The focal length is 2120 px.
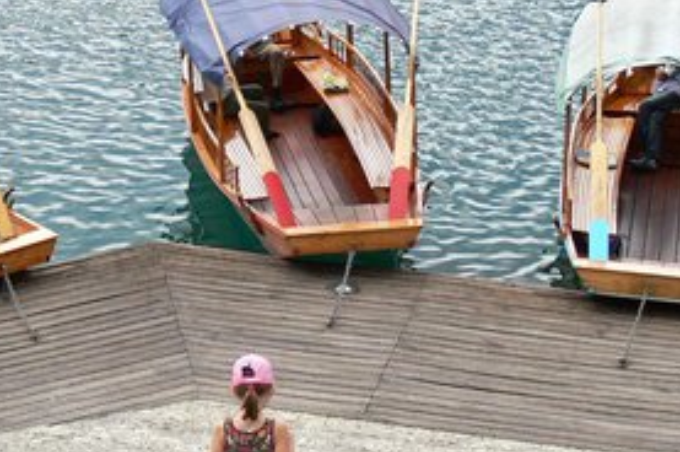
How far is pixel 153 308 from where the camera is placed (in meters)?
25.0

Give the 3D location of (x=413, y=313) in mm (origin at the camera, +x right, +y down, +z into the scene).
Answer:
(871, 1035, 25248)

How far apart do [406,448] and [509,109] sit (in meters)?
14.4

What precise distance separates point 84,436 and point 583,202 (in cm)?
924

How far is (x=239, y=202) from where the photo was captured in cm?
2802

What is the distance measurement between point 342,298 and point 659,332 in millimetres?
3753

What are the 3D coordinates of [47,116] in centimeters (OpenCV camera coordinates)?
(-469, -176, 3380)

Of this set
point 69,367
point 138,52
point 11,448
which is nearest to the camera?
point 11,448

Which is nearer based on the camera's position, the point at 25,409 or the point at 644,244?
the point at 25,409

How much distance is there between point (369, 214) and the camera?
27.6 meters

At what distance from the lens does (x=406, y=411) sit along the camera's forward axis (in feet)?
74.8

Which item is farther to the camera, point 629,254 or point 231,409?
point 629,254

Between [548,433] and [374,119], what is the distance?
341 inches

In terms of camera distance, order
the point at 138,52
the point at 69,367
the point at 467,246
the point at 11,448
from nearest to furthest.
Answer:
the point at 11,448
the point at 69,367
the point at 467,246
the point at 138,52

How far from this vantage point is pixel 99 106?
34160mm

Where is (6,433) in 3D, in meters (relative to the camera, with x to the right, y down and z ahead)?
(-3.37, 2.10, 21.26)

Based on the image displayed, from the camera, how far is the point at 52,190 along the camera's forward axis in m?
31.5

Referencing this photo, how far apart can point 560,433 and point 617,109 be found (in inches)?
350

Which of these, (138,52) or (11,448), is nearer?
(11,448)

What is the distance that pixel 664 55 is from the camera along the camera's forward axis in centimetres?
2855

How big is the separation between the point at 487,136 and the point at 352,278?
7.99 meters

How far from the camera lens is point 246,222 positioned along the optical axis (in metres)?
28.5

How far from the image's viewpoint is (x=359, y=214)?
90.8 ft
